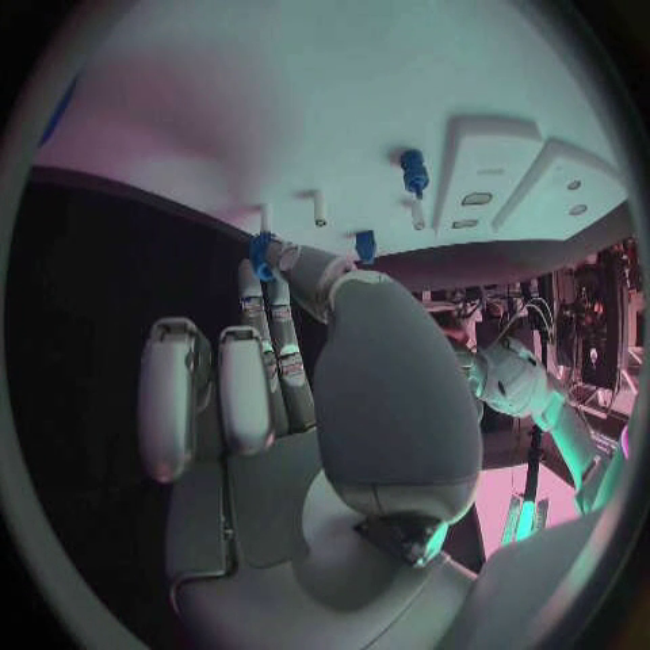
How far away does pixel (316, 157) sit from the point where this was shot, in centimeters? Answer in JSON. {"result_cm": 8.3}
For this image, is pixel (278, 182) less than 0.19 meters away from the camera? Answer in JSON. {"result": true}
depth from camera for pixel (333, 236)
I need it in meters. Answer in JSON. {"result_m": 0.177}
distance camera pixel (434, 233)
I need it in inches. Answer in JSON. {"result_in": 6.5}
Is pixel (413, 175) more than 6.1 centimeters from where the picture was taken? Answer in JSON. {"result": true}
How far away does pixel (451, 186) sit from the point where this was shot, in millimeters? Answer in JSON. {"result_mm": 86}
